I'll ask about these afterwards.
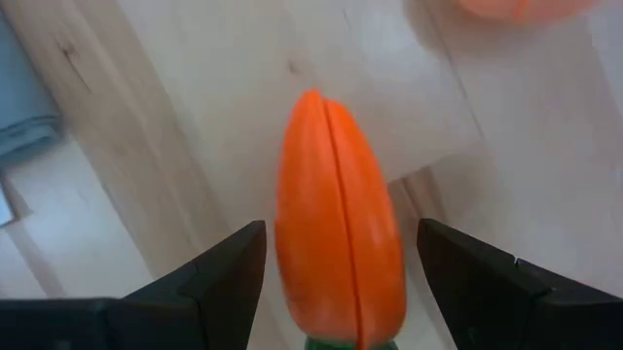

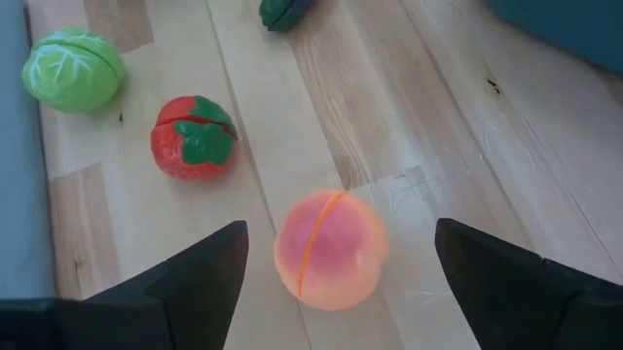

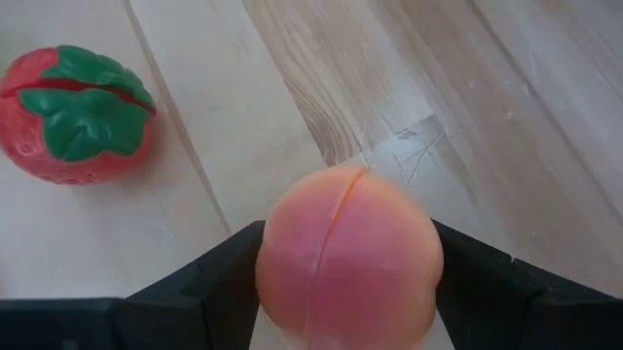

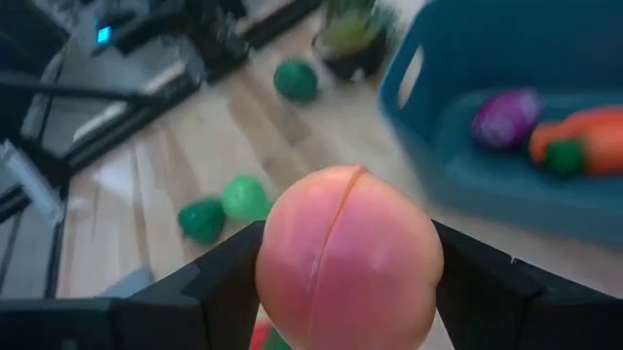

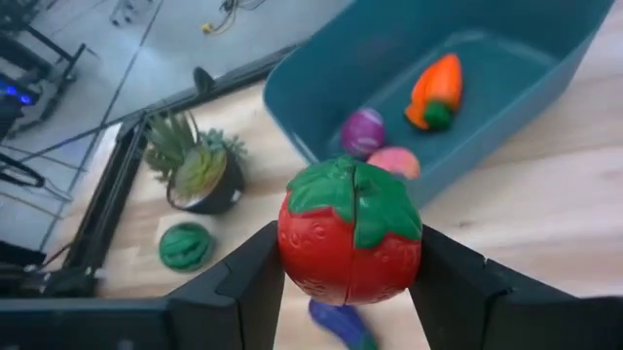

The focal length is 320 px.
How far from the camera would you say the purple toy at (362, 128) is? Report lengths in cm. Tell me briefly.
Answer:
It's roughly 33.0 centimeters from the lens.
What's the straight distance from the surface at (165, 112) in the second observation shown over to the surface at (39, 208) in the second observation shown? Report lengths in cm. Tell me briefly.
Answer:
It's about 11.2 centimeters.
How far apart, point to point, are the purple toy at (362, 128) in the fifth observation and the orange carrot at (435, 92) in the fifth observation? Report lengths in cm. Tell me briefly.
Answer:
I'd say 8.4 centimeters.
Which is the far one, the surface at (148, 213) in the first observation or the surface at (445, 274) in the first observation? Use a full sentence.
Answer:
The farther one is the surface at (148, 213) in the first observation.
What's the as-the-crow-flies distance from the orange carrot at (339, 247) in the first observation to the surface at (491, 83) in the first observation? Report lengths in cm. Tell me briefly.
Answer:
That's roughly 7.8 centimeters.
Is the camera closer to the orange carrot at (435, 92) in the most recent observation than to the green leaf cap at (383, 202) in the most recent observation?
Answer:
No.
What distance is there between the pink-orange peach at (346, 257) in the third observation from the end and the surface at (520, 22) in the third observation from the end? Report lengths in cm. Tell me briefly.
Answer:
11.4 centimeters or so.
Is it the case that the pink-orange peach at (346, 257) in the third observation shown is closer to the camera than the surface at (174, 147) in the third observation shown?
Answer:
Yes.
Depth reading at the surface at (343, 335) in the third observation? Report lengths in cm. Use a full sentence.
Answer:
The surface at (343, 335) in the third observation sits about 6.5 centimeters away.
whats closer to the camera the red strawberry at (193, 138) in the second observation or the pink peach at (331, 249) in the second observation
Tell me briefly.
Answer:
The pink peach is nearer.
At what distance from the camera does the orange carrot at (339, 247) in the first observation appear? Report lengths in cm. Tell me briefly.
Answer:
Roughly 8.3 centimeters from the viewpoint.
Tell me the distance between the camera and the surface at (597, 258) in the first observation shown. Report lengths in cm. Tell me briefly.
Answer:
11.4 centimeters, roughly.
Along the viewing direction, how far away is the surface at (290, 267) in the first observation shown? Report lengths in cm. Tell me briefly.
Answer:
Looks like 8.9 centimeters.
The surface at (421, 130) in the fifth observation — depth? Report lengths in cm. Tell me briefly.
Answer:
Approximately 34.9 centimeters.
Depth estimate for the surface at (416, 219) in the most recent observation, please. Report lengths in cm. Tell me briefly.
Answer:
Roughly 8.3 centimeters from the viewpoint.
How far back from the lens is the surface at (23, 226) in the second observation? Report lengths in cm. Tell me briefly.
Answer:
I'd estimate 18.5 centimeters.
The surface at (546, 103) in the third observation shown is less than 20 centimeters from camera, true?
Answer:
Yes.
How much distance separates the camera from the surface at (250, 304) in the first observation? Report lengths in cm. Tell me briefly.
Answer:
It's roughly 8.8 centimeters from the lens.
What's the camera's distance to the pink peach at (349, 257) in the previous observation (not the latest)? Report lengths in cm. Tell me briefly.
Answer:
Depth: 6.6 centimeters.
